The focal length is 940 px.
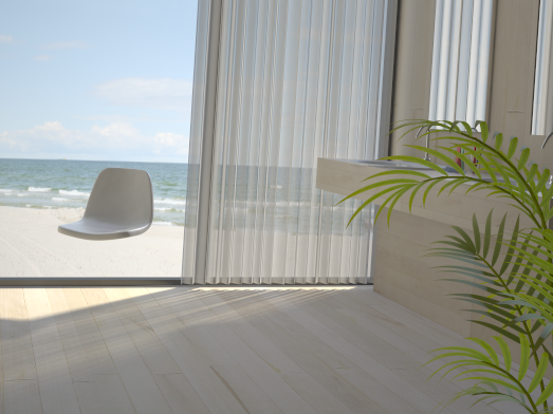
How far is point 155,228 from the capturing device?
51.0 feet

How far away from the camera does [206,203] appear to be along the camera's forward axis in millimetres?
5287

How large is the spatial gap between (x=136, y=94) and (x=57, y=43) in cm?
145

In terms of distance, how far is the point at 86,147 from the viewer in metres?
15.2

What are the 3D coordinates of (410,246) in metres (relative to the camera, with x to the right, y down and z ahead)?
(0.73, 0.21, 5.05)

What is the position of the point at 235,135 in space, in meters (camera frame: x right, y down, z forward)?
(-0.23, -0.40, 5.28)

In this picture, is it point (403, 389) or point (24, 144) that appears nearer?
point (403, 389)

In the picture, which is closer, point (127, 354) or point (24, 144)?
point (127, 354)

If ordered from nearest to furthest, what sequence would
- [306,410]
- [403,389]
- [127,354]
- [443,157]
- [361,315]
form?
[443,157], [306,410], [403,389], [127,354], [361,315]

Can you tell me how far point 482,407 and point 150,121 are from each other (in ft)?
41.0

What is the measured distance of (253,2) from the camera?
17.2 feet

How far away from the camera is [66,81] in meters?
15.1

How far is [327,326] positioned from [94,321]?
1.08 m

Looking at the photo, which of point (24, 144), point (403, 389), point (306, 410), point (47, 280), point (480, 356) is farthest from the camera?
point (24, 144)

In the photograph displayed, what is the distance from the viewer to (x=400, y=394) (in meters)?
3.47

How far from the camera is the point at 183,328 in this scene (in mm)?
4356

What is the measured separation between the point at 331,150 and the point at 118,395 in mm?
2513

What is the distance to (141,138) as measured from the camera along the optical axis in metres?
15.4

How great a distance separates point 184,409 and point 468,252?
148 centimetres

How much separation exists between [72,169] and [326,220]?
10.4 meters

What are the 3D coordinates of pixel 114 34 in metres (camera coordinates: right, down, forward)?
(-2.59, -2.78, 15.14)

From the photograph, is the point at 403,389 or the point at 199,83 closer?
the point at 403,389

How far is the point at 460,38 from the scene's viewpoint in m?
4.78
